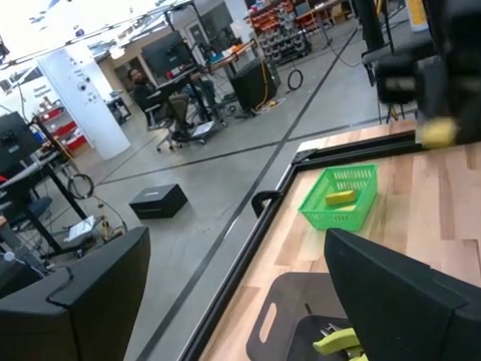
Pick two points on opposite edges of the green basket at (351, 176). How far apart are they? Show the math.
Actual size ≈ 12.4 cm
Edges: (306, 197), (375, 197)
Size in the image = 375 − 306 = 69 px
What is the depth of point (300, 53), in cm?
495.2
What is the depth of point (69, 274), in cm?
7.2
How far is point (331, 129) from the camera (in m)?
2.746
